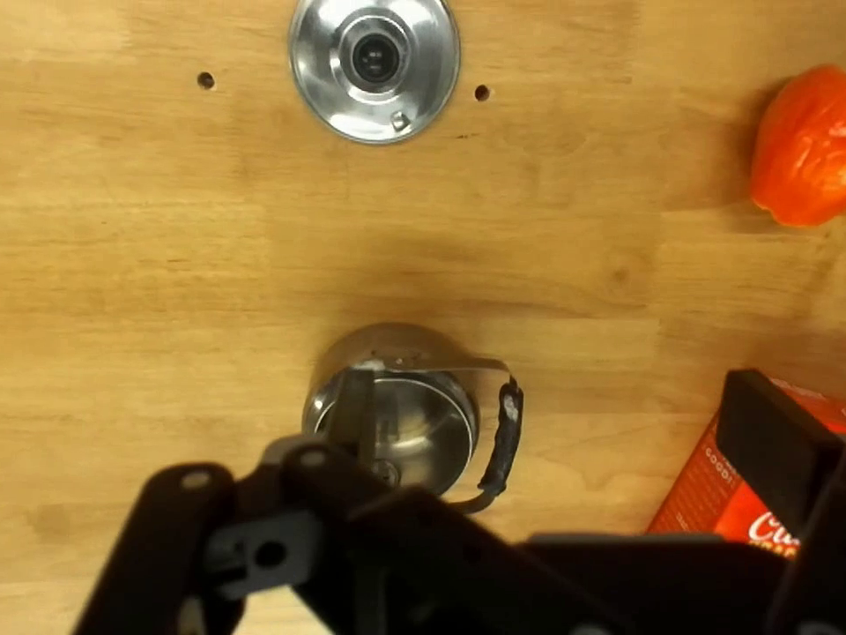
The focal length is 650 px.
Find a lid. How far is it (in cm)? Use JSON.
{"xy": [374, 47], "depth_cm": 34.2}
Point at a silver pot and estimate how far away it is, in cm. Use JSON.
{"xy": [424, 369], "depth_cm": 37.7}
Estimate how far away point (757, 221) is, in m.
0.426
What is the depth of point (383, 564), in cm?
8.9
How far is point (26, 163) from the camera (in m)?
0.382
